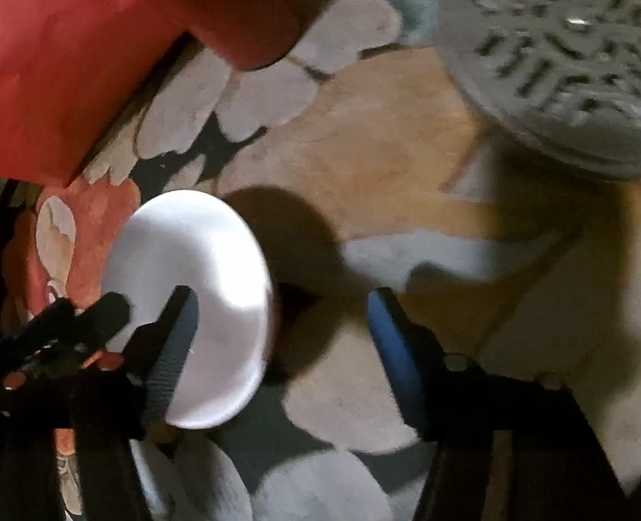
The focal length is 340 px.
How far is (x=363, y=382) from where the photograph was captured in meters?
0.159

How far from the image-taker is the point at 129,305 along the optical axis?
0.152 m

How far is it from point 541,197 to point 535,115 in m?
0.044

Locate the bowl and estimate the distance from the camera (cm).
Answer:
[195, 271], 17.1 cm

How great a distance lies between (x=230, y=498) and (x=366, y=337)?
14.3 cm

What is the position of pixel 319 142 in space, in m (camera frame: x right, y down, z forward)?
(0.000, -0.062, 0.176)

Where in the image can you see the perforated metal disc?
(563, 53)

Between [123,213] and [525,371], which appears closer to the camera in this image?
[525,371]

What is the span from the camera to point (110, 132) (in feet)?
0.815

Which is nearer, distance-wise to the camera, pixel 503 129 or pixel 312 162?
pixel 503 129

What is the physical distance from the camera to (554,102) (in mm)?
101

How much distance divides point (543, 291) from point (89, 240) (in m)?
0.319

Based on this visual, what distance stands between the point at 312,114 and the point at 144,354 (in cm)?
15.0

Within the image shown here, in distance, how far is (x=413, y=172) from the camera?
15.7cm

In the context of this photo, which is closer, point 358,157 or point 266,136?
point 358,157

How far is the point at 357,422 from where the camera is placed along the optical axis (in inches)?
6.21

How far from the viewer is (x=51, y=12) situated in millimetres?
111

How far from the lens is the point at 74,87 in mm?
171

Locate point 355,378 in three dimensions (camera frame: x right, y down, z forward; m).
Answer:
(0.018, 0.058, 0.160)
